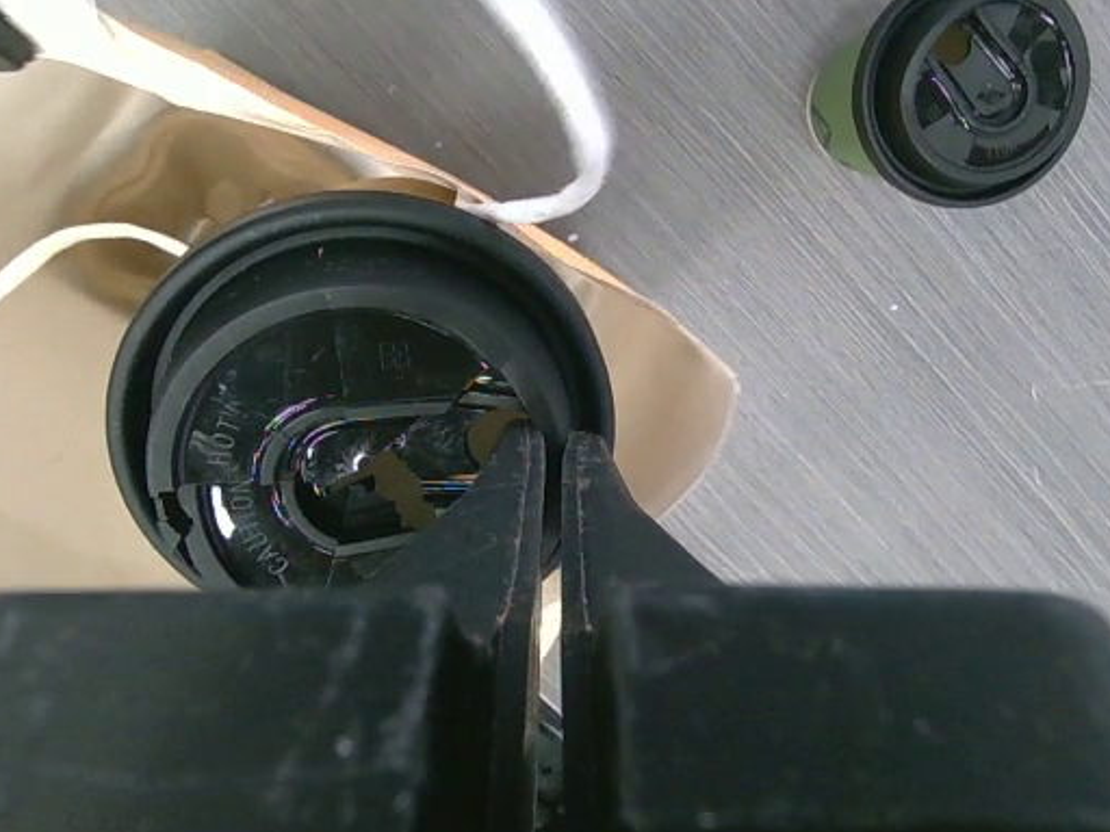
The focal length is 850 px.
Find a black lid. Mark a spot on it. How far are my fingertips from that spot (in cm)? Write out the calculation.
Where the fingertips would meet: pixel (553, 446), depth ≈ 14.9 cm
Black lid: pixel (972, 79), depth ≈ 30.8 cm
Ahead = object depth - fingertip depth = 30.8 - 14.9 = 15.9 cm
Right of the fingertips ≈ 15.0 cm
Down from the fingertips ≈ -11.5 cm
Total distance = √(ahead² + right² + down²) = √(15.9² + 15.0² + (-11.5)²) = 24.7 cm
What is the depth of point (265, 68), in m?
0.406
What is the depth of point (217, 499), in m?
0.141
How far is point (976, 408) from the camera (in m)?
0.461
